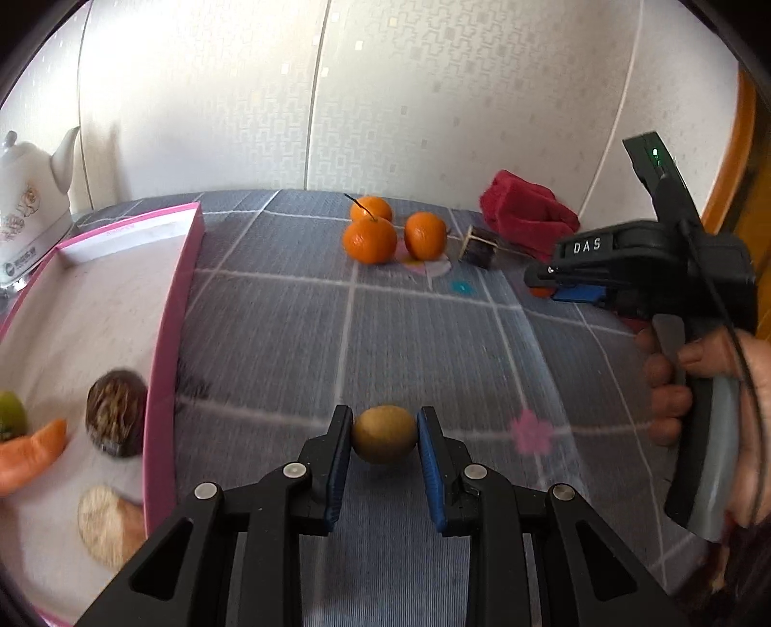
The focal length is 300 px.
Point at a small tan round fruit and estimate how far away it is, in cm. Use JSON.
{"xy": [384, 434], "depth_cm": 10.6}
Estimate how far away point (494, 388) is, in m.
0.161
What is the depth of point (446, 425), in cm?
14.1
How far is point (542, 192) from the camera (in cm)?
29.8
